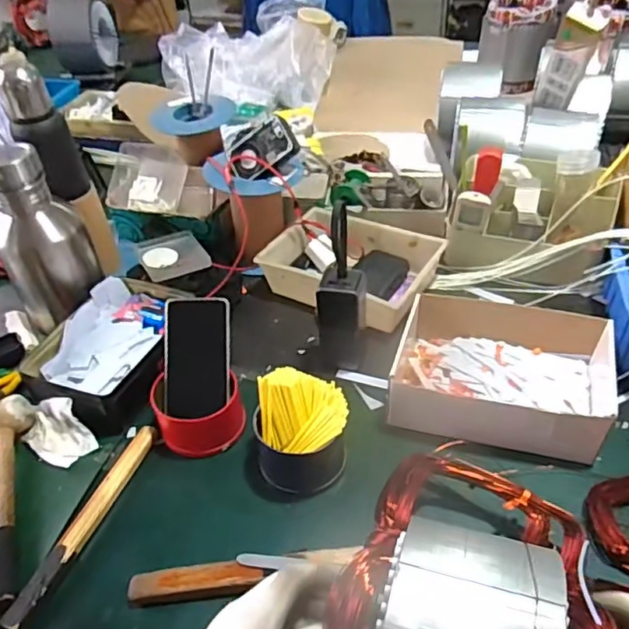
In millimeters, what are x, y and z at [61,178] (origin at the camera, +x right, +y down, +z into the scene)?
(-348, -177, 831)

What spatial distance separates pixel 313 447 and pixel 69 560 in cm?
28.2

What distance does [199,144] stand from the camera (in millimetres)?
1145

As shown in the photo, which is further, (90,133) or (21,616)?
(90,133)

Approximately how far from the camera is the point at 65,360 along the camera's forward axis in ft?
2.474

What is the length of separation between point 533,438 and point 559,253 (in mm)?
342

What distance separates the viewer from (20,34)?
6.376ft

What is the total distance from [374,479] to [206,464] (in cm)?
20.4

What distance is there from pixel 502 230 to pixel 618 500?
0.471 meters

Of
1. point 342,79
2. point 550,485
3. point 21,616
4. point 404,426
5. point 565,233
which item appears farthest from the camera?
point 342,79

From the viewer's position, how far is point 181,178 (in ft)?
3.280

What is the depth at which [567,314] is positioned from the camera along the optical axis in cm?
73.9

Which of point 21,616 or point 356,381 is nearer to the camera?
point 21,616

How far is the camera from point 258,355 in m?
0.787

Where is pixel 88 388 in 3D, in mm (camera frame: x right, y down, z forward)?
(-287, 98, 715)

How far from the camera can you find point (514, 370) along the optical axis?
28.08 inches

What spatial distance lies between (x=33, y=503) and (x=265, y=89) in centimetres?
111.1

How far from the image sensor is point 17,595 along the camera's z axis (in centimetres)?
52.0

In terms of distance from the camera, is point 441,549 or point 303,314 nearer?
point 441,549

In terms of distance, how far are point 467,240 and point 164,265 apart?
18.62 inches

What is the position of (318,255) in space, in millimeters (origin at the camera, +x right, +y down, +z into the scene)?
(6, -86, 949)

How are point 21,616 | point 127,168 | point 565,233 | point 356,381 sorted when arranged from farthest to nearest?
point 127,168 → point 565,233 → point 356,381 → point 21,616

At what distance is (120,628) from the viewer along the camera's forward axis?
0.498m
